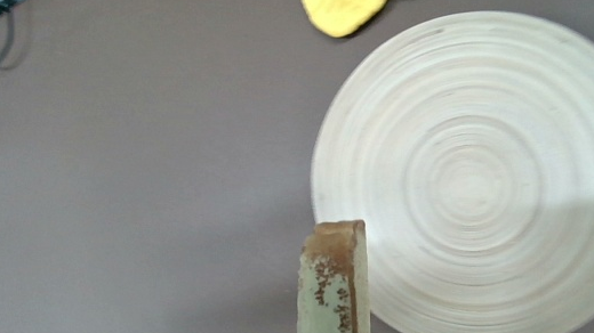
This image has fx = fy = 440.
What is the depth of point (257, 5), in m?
0.50
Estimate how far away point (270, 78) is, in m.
0.51
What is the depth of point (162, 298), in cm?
60.4
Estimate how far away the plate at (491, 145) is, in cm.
38.1
